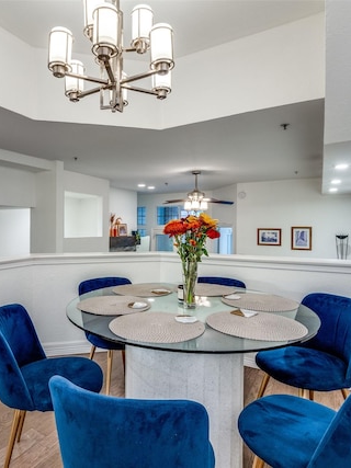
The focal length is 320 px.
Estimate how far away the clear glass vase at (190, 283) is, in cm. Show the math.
Opposite edges: (190, 259), (190, 308)
Real size ≈ 28.7 cm
Apparent size = 308 − 259 = 49 px
Depth = focal length × real size / apparent size = 320 × 28.7 / 49 = 187.4 cm
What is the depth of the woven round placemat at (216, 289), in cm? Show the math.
Opposite edges: (194, 287), (237, 290)
Real size ≈ 30.2 cm
Apparent size = √((237 − 194)² + (290 − 287)²) = 43 px
Depth = focal length × real size / apparent size = 320 × 30.2 / 43 = 224.7 cm
